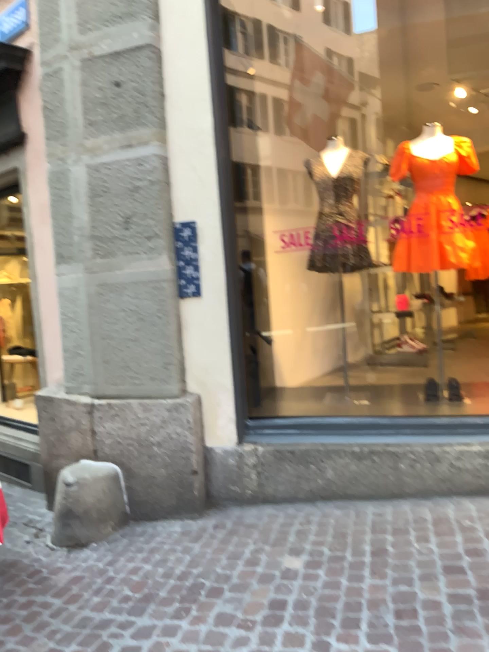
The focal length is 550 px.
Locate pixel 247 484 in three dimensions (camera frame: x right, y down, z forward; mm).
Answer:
(9, 971, 3318)

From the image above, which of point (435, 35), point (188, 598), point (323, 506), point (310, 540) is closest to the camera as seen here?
point (188, 598)

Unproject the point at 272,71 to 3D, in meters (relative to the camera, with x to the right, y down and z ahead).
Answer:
(0.21, -1.97, 4.26)

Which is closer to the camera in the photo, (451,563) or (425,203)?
(451,563)

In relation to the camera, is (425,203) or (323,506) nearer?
(323,506)

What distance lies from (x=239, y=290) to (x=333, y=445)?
1.08 metres

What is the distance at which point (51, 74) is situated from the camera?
132 inches

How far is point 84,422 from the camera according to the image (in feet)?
11.3

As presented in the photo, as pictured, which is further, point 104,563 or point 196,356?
point 196,356

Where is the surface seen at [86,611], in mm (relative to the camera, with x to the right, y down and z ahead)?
(-702, 1269, 2412)

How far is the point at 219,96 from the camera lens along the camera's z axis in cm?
324

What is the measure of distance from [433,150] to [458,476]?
6.36 ft

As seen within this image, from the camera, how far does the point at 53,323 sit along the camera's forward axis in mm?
3826

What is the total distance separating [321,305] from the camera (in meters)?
4.89

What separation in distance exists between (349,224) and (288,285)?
41.0 inches

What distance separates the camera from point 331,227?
3.52m

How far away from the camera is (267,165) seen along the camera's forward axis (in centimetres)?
425

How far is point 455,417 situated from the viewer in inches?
123

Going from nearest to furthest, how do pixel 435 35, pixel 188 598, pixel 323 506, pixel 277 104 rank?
pixel 188 598
pixel 323 506
pixel 435 35
pixel 277 104

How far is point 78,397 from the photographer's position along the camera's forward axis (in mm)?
3498

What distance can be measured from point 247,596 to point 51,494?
6.39 feet

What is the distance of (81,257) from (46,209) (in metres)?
0.68

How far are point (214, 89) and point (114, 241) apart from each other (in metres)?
1.07
